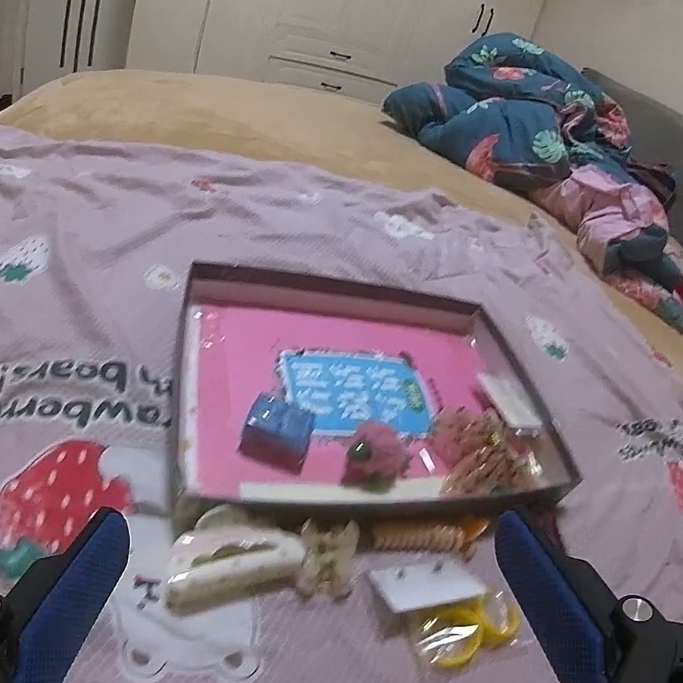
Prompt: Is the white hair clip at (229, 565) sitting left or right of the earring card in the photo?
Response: left

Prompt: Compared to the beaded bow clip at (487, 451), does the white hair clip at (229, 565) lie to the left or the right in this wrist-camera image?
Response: left

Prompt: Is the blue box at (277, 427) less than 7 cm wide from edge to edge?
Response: yes

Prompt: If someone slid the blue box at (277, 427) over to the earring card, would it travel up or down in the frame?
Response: down

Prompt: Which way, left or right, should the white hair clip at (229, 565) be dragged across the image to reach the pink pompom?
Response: right

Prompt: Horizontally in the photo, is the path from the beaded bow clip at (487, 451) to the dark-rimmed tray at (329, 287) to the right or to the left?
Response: left

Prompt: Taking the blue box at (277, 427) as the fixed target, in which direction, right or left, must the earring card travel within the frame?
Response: left

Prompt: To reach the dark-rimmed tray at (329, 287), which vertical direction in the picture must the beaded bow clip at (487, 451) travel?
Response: up

